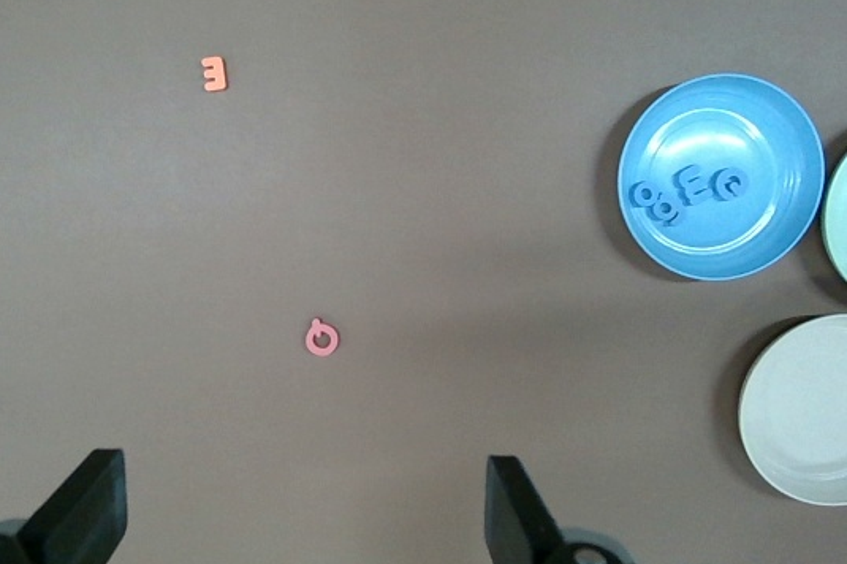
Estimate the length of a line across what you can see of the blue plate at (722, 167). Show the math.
Real size ≈ 19.6 cm
Edge pixels: (721, 75), (721, 279)
Apparent size = 279 − 75 = 204 px
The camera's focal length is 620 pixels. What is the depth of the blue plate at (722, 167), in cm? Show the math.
Depth = focal length × real size / apparent size = 620 × 19.6 / 204 = 59.6 cm
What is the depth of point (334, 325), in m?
0.626
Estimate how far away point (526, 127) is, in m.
0.606
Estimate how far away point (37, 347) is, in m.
0.631
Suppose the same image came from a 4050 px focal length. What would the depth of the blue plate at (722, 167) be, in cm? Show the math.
Depth = focal length × real size / apparent size = 4050 × 19.6 / 204 = 389.1 cm
